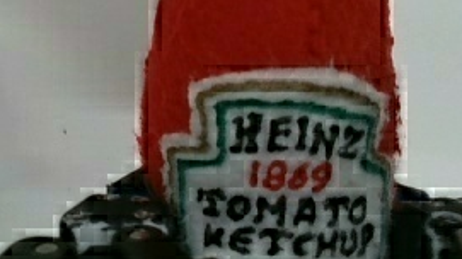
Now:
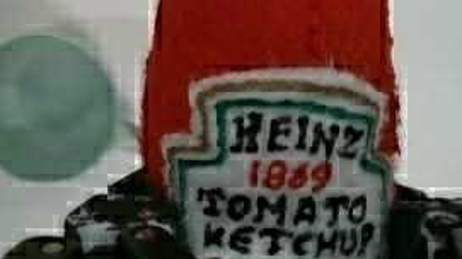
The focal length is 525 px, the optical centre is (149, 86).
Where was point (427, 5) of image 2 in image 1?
out of view
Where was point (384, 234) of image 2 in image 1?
on the gripper
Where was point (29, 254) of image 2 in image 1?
on the gripper
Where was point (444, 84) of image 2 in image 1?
out of view
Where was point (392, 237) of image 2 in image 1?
on the gripper
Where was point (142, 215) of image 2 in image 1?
on the gripper
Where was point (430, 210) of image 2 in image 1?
on the gripper
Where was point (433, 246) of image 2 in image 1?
on the gripper
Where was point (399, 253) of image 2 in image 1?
on the gripper
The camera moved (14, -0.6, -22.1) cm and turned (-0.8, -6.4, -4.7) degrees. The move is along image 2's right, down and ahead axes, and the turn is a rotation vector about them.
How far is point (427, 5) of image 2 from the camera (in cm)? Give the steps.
Match in image 1: out of view, so can't triangulate
Estimated depth ≈ 47.6 cm
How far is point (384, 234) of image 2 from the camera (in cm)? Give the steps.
Match in image 1: it moves with the camera, so can't triangulate
Estimated depth ≈ 13.4 cm
